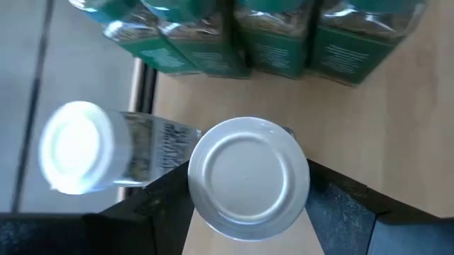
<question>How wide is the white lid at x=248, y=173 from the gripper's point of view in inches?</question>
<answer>1.7</answer>
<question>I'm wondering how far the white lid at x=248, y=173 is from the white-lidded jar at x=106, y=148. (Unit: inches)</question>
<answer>2.5</answer>
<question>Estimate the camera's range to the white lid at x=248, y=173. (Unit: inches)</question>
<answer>3.2</answer>
